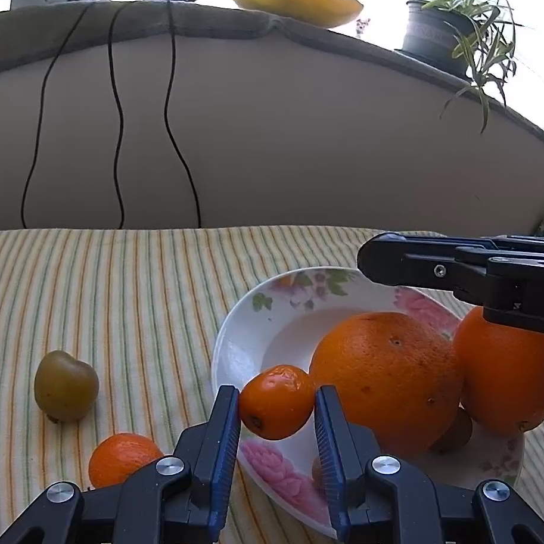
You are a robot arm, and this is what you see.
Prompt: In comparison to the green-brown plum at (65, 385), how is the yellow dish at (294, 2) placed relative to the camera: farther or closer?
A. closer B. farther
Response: B

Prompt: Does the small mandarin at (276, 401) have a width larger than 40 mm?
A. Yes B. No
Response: B

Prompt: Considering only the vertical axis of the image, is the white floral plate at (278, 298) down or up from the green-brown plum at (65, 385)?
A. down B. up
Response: B

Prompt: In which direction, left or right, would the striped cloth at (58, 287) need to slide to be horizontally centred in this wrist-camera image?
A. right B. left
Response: A

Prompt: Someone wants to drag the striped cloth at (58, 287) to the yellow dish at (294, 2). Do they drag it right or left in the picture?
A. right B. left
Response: A

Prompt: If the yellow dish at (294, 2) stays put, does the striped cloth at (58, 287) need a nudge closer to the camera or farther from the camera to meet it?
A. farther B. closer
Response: A

